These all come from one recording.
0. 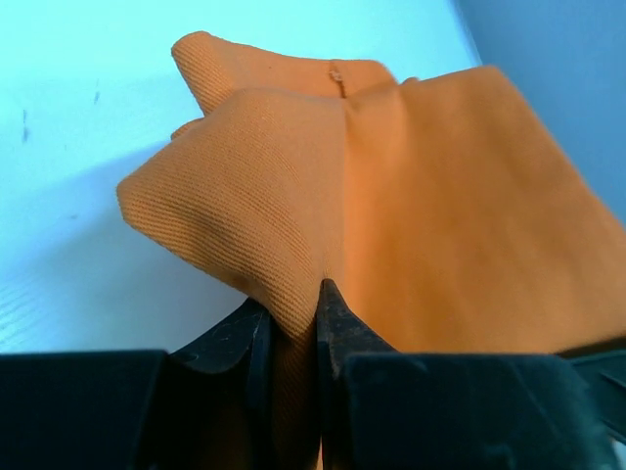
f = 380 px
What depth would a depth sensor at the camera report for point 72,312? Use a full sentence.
From the viewpoint of this photo, point 72,312 is 212 mm away.
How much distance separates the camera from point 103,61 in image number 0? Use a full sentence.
The camera sees point 103,61 in image number 0 at a depth of 233 mm.
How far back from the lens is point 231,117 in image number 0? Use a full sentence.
Measured from the camera, point 231,117 in image number 0 is 109 mm away.
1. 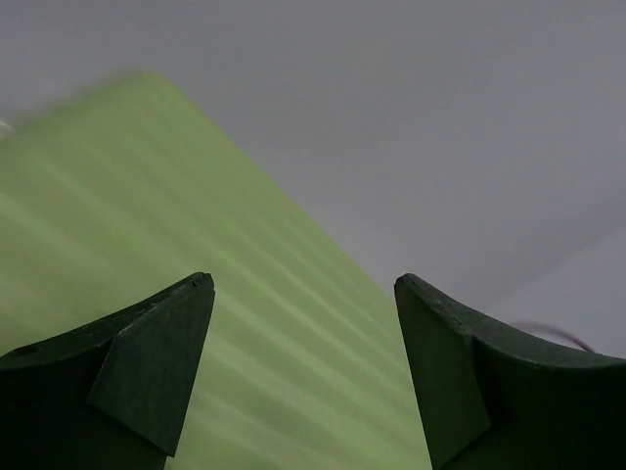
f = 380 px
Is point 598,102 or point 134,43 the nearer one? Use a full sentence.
Of point 598,102 and point 134,43, the one in front from the camera's view is point 134,43.
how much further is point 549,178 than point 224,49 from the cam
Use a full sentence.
Subtracting the depth of point 224,49 from that of point 549,178 gives 225 mm.
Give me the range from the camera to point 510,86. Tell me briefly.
Point 510,86 sits 552 mm from the camera.
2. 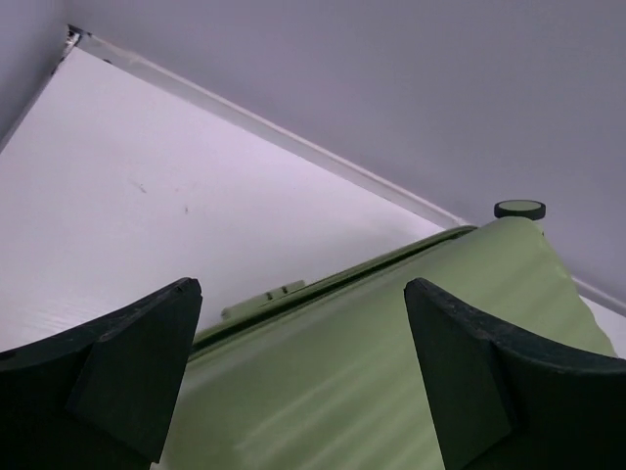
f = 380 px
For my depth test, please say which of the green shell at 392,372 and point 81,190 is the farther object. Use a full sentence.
Depth comparison of the green shell at 392,372 and point 81,190: the farther is point 81,190.
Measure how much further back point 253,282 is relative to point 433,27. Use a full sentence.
The difference in camera distance, point 253,282 minus point 433,27, is 79 mm.
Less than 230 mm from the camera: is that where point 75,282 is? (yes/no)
No.
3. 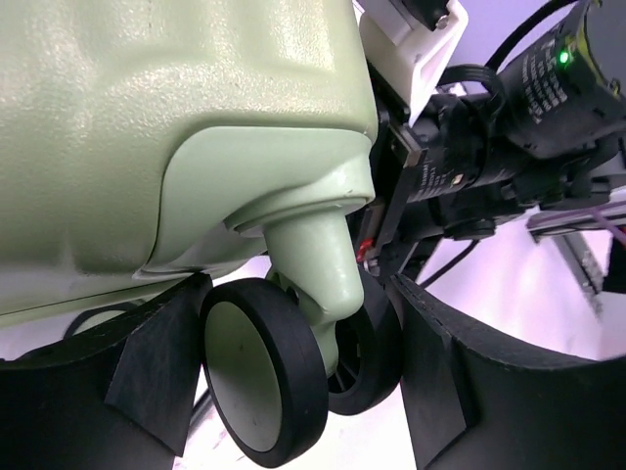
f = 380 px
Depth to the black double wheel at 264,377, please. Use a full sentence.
The distance from the camera to the black double wheel at 264,377 is 108 mm.
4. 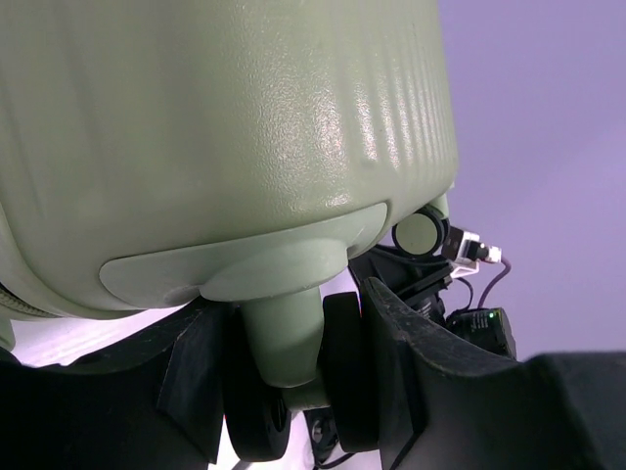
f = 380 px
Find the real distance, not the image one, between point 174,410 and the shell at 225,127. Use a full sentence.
The distance from point 174,410 to the shell at 225,127 is 62 mm.
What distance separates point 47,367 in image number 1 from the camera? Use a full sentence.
As far as I can tell, point 47,367 in image number 1 is 65 mm from the camera.
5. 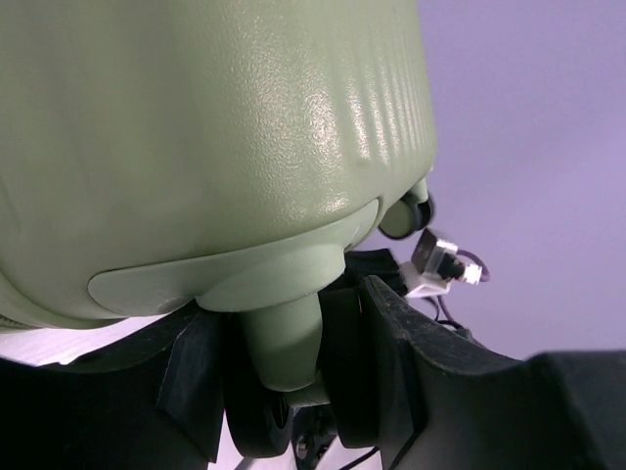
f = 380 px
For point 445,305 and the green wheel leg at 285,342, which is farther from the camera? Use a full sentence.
Looking at point 445,305 and the green wheel leg at 285,342, the one further back is point 445,305.
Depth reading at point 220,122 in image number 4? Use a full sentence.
The range from the camera to point 220,122 in image number 4 is 85 mm.
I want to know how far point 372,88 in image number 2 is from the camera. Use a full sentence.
The distance from the camera to point 372,88 in image number 2 is 452 mm.
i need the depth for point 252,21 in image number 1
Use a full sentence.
The distance between the lens and point 252,21 in image number 1 is 451 mm.
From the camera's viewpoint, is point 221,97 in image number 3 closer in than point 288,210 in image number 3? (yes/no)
Yes.
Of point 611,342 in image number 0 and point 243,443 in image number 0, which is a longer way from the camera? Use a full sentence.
Of point 611,342 in image number 0 and point 243,443 in image number 0, the one with the larger depth is point 611,342 in image number 0.
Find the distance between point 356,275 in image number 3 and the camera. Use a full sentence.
The estimated depth of point 356,275 in image number 3 from the camera is 116 mm.
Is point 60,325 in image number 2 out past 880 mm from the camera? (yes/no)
No.
